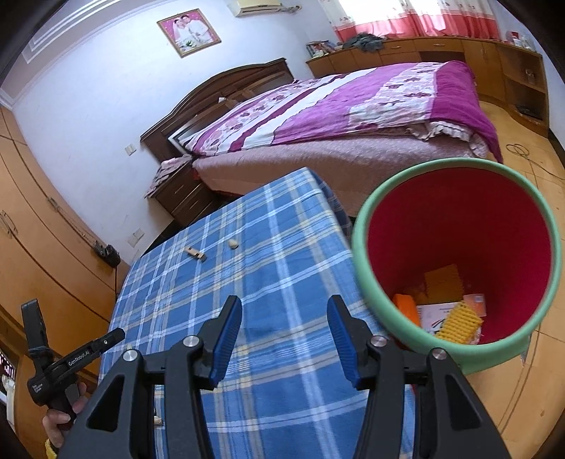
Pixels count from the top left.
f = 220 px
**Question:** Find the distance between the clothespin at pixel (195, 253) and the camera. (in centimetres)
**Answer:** Roughly 38.1 cm from the viewpoint.

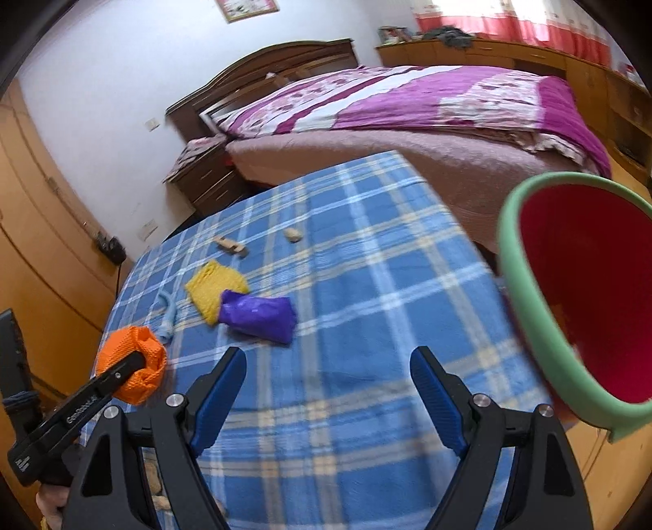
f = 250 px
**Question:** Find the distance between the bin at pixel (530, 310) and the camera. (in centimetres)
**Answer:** Roughly 11.0 cm from the viewpoint.

